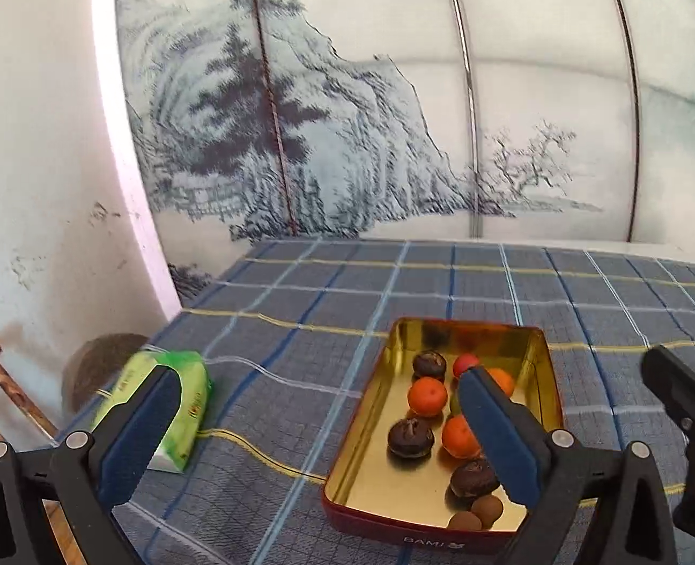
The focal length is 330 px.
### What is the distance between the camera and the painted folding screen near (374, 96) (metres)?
~0.703 m.

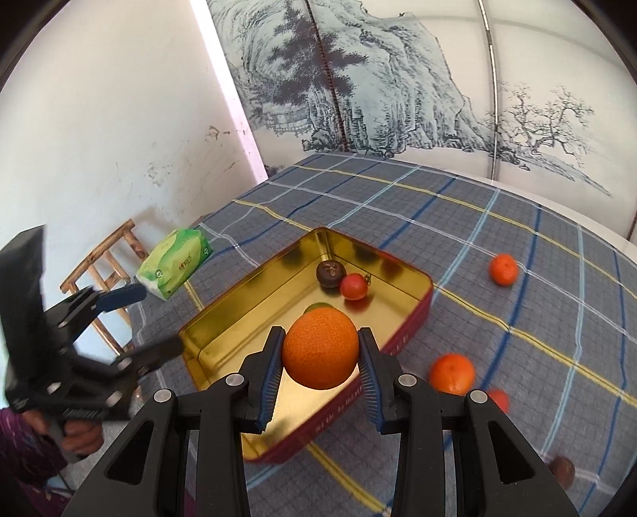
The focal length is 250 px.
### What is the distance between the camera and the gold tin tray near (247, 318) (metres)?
~0.301 m.

